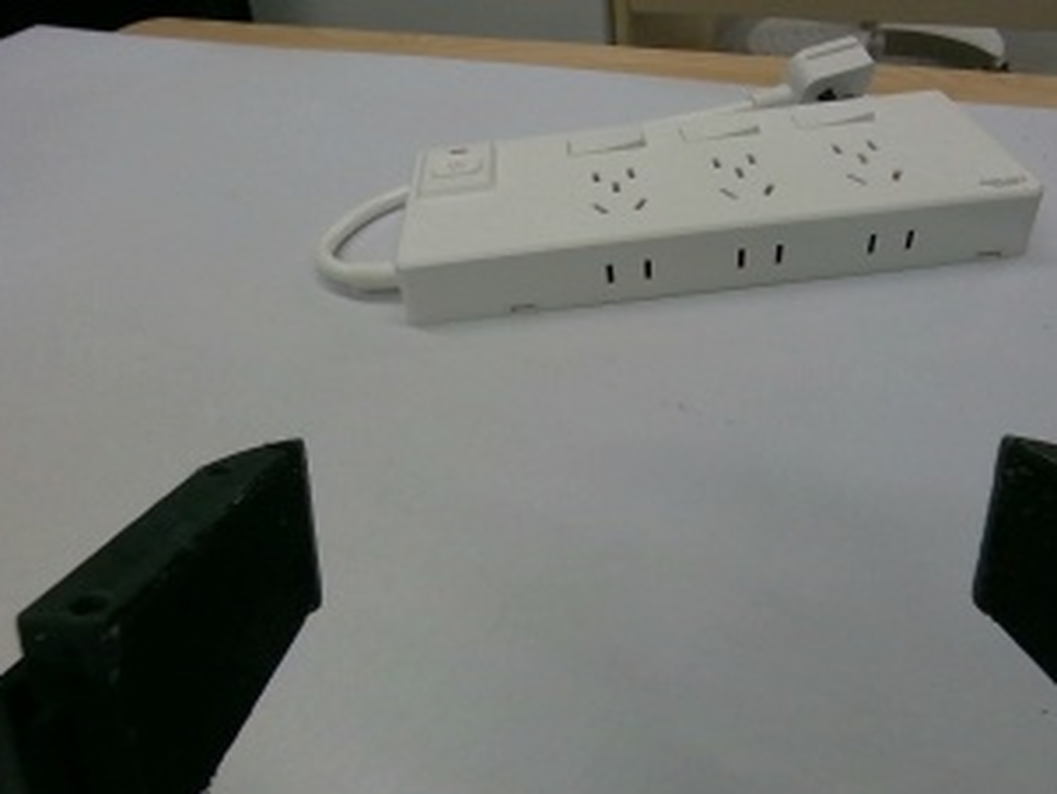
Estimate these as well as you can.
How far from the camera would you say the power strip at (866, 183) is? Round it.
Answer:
10 in.
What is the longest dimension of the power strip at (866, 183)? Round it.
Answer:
8 in.
